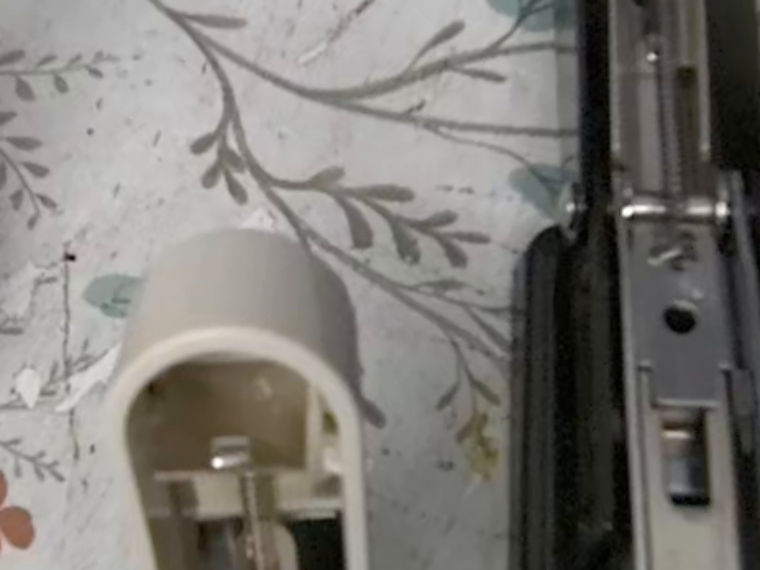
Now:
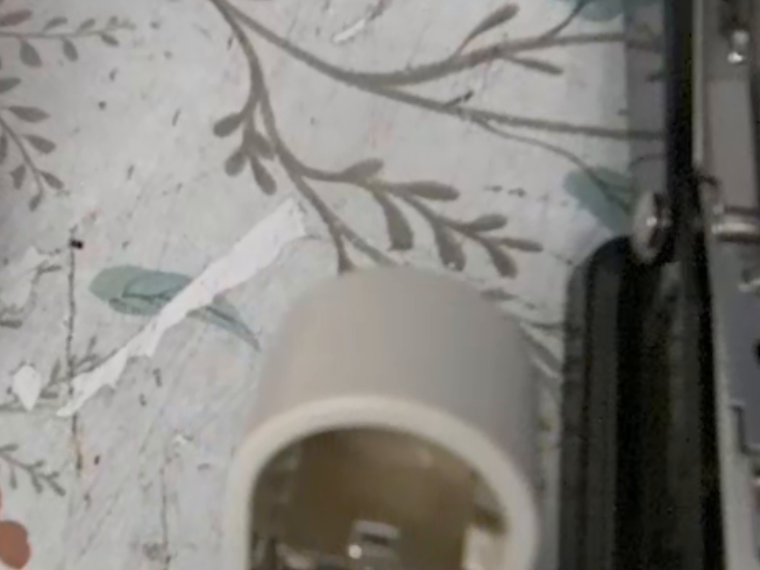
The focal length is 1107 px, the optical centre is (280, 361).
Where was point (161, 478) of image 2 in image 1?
hidden
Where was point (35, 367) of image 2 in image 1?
[35, 369]
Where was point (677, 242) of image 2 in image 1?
[591, 223]
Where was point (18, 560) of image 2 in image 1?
[24, 541]
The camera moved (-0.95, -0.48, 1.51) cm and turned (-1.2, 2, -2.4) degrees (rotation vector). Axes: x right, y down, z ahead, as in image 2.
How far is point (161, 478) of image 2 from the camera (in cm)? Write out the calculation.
In image 1: hidden, so can't triangulate
Depth ≈ 14.3 cm
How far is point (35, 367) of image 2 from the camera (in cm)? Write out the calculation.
In image 1: (35, 369)
Lens distortion: small
With the camera's turn undone = (35, 369) rotated by (1.2, -2, 2.4) degrees = (-6, 335)
Shift in x = -6 - 35 = -41 px
Pixels from centre = -6 - 280 = -286 px
Depth = (focal length · move right - pixels from centre · move ahead) / shift = (1107 · (-0.95) - (-286) · 1.51) / (-41) = (-1051.65 - (-431.86)) / (-41) = -619.79 / (-41) = 15.1 cm
